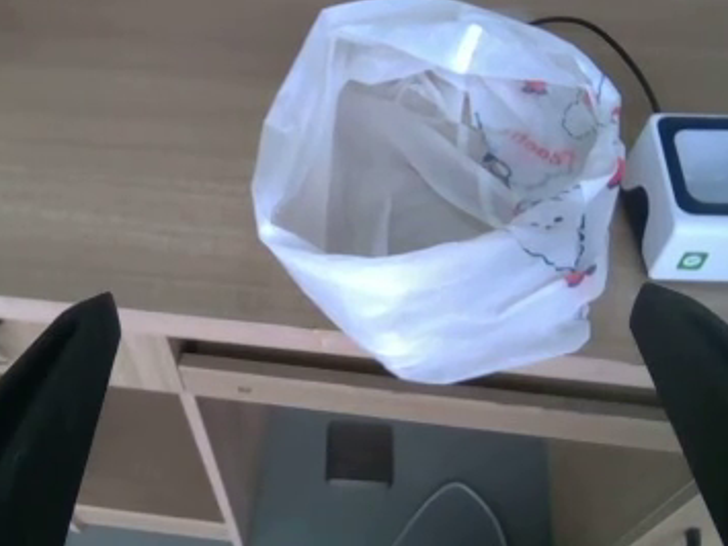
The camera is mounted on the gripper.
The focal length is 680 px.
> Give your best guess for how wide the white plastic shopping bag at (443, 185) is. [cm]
24.9 cm.
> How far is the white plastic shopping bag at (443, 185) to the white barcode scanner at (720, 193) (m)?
0.194 m.
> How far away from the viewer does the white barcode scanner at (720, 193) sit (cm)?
46.7 cm.
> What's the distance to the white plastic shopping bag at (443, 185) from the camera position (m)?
0.538 m.
